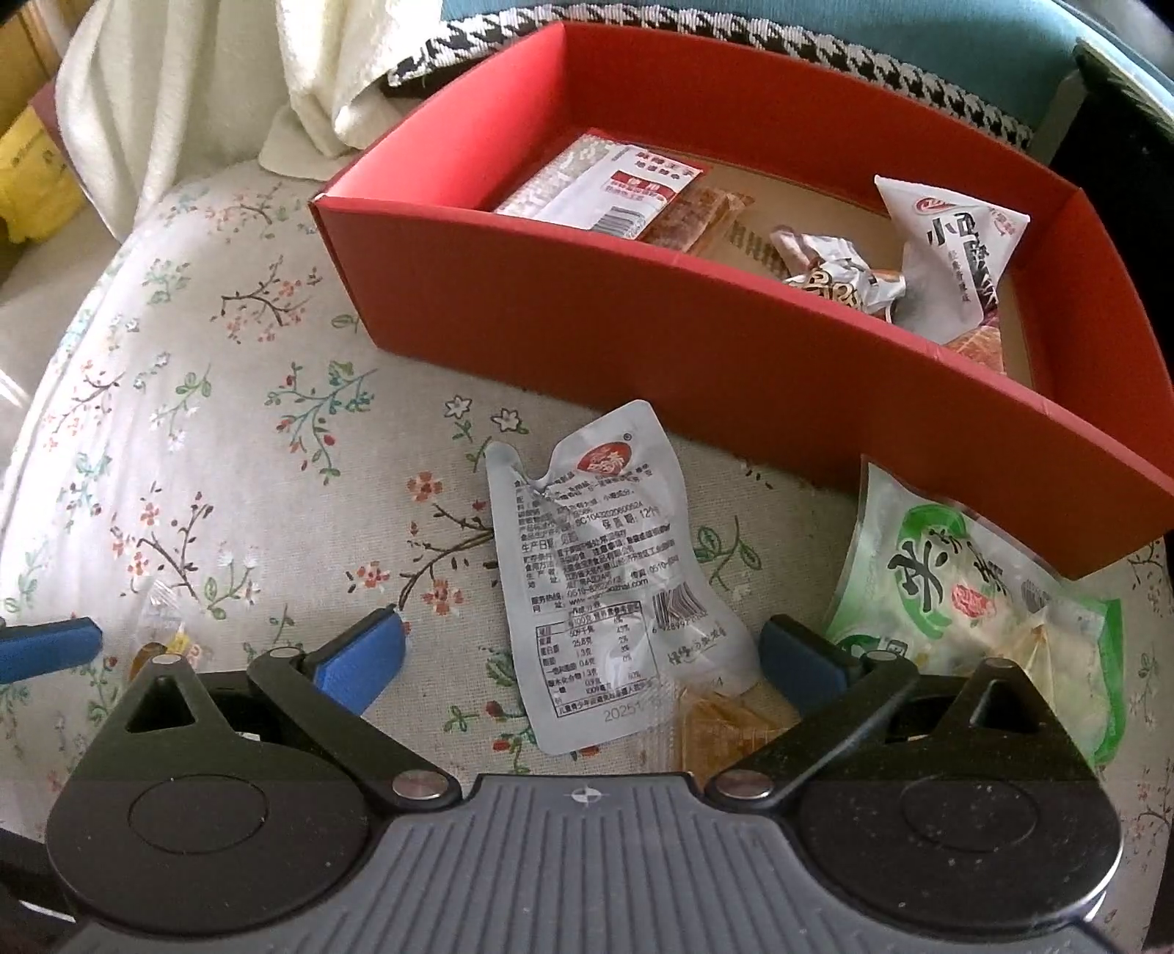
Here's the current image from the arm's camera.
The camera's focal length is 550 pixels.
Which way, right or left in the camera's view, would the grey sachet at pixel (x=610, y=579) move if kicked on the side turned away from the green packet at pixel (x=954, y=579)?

Right.

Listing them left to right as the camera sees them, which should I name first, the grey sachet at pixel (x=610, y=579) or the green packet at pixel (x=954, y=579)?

The grey sachet.

